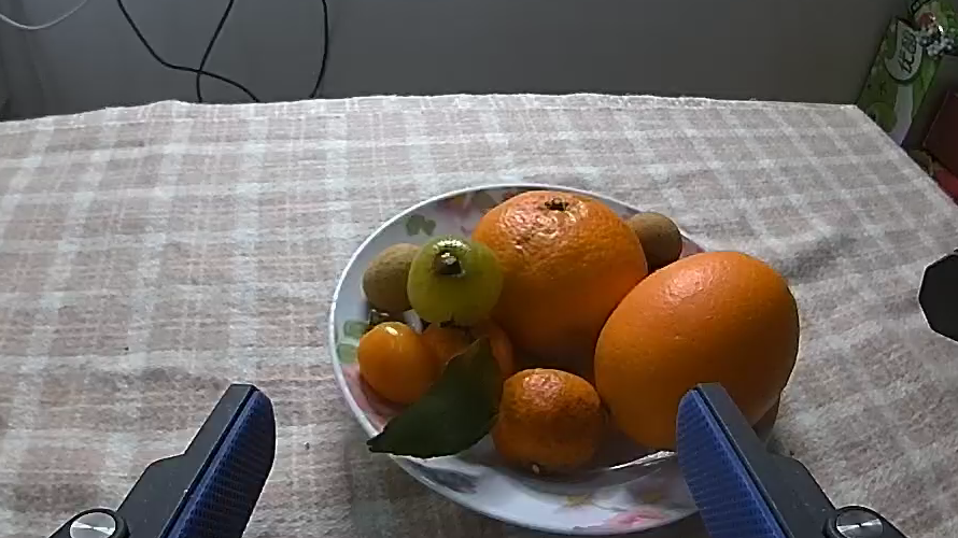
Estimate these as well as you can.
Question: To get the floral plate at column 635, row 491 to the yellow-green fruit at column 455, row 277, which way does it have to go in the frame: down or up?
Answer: up

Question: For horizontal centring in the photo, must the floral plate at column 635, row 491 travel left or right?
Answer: left

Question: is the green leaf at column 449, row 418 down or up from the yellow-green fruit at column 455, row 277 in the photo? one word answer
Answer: down

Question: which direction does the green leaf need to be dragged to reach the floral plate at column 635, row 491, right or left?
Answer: right

